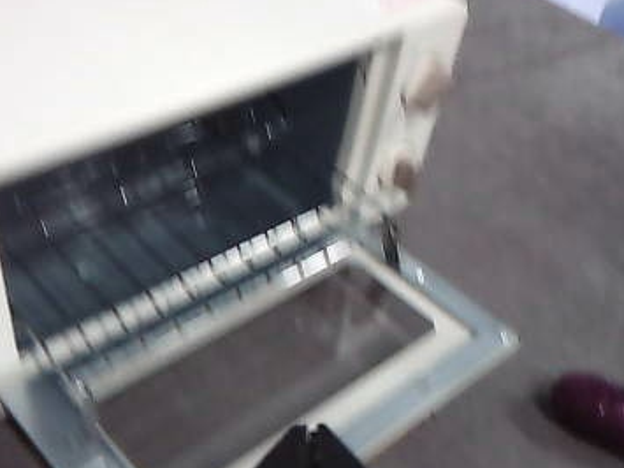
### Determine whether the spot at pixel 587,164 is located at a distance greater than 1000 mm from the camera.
No

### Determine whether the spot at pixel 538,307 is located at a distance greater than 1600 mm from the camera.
No

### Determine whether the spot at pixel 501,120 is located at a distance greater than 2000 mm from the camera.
No

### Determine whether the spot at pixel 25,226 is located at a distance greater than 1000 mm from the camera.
No

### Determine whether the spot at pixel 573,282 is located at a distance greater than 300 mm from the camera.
Yes

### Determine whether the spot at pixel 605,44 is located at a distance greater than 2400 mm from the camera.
No

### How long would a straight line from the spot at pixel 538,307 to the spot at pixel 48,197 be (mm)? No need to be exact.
390 mm or so.

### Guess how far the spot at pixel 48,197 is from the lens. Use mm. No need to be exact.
The depth is 612 mm.

